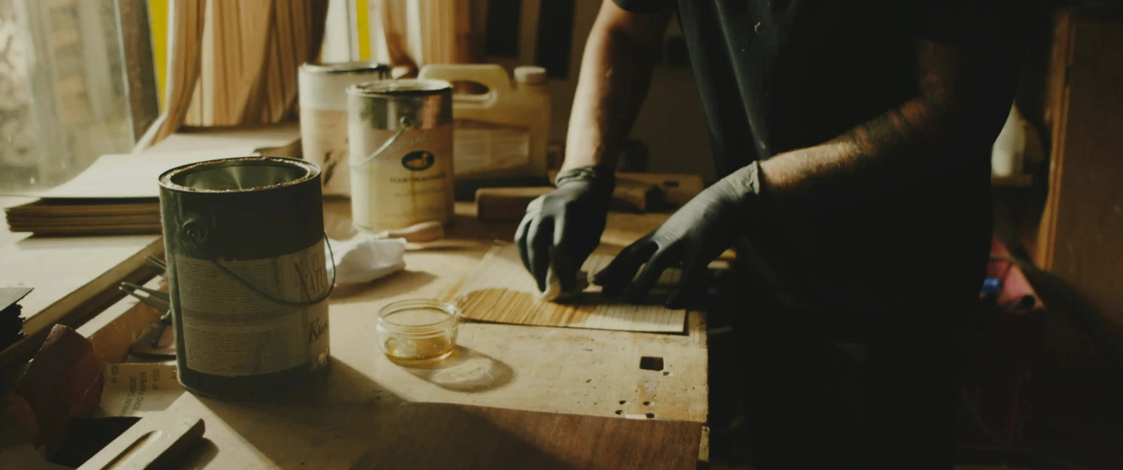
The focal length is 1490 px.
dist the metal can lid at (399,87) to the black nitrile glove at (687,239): 0.47 m
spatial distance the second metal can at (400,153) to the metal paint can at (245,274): 0.50 m
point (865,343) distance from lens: 1.78 m
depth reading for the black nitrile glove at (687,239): 1.66 m
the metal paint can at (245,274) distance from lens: 1.39 m
